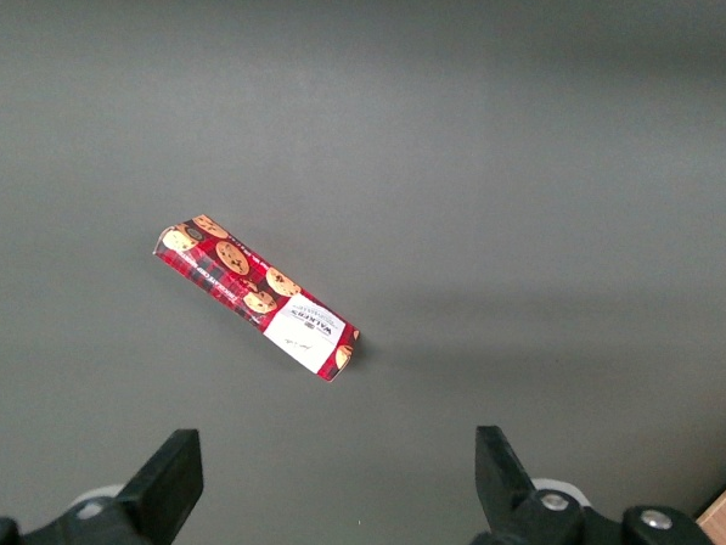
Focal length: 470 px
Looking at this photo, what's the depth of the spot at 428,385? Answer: 585 millimetres
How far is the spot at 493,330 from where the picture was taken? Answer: 569 millimetres
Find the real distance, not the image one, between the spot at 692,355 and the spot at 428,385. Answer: 329 millimetres
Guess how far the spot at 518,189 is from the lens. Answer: 533 millimetres
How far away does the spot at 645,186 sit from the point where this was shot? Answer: 534 millimetres
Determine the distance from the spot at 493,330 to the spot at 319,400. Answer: 231 millimetres
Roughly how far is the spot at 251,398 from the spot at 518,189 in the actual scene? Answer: 407 millimetres
